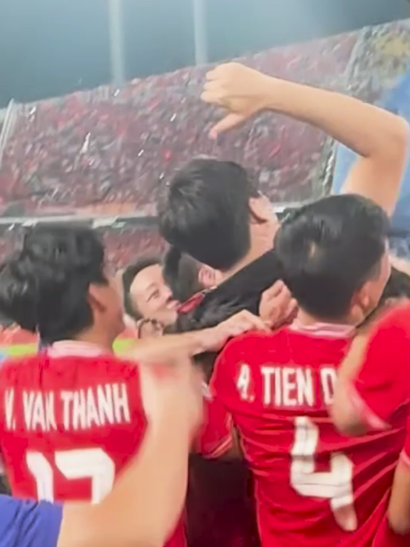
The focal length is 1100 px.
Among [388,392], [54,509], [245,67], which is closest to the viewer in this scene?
[54,509]

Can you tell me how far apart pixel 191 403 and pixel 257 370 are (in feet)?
1.01

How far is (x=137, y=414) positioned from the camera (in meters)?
1.61

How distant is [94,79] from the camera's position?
9.32ft

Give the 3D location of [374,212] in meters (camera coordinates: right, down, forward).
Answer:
(0.25, -0.09, 1.64)

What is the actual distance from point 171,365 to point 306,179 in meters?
0.81

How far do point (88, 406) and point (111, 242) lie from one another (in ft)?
1.96

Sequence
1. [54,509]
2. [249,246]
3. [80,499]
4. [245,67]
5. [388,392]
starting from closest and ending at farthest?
1. [54,509]
2. [388,392]
3. [80,499]
4. [249,246]
5. [245,67]

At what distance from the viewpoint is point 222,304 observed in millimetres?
1984

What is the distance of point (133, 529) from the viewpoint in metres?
1.04

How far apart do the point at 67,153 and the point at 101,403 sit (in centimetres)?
149

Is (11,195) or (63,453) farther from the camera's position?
(11,195)

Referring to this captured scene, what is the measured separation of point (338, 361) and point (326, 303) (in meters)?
0.09

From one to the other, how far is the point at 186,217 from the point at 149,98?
2.60ft

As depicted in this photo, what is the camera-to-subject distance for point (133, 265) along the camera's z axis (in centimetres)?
238

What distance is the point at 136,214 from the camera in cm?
269

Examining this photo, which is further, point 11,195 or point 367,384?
point 11,195

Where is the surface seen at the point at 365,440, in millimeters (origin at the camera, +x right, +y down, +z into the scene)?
(233, 242, 1583)

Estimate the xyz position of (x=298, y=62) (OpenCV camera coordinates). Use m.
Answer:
(0.22, -0.47, 2.57)

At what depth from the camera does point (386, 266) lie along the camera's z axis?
1665mm

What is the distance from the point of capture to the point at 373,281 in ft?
5.36

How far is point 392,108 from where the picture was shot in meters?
2.31

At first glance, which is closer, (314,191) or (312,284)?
(312,284)
